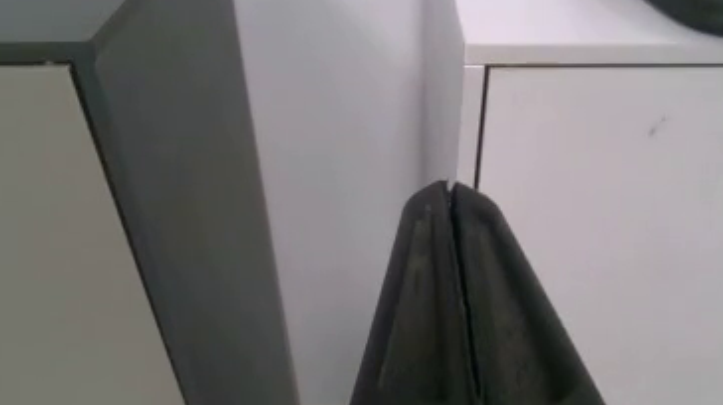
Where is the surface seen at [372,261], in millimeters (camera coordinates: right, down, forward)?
(12, 61, 673)

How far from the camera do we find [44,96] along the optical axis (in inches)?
11.64

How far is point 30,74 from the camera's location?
29.0 cm

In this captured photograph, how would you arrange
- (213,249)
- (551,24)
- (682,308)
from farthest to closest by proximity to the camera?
(213,249)
(682,308)
(551,24)

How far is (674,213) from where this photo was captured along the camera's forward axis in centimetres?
31.3

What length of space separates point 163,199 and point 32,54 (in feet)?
0.365

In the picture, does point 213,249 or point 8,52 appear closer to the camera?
point 8,52

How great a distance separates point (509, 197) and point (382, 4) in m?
0.259

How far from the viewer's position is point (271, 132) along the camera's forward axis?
0.587 meters

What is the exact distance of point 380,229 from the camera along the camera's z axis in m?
0.646

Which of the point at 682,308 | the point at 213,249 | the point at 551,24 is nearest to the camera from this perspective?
the point at 551,24

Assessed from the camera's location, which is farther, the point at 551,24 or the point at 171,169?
the point at 171,169

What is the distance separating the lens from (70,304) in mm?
372

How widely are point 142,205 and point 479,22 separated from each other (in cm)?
19.3

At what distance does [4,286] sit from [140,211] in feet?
0.313

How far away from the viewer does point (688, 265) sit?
33.5 centimetres

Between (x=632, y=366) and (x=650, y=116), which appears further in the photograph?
(x=632, y=366)

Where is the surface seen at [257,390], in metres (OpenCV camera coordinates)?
(-0.095, 0.171, 0.591)

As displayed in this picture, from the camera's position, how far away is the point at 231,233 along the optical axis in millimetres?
514

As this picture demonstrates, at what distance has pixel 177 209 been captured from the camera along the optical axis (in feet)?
1.305

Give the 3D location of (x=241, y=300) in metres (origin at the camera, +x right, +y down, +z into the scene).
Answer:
(-0.099, 0.081, 0.540)

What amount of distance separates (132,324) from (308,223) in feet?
0.919

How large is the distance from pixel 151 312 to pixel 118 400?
88 millimetres
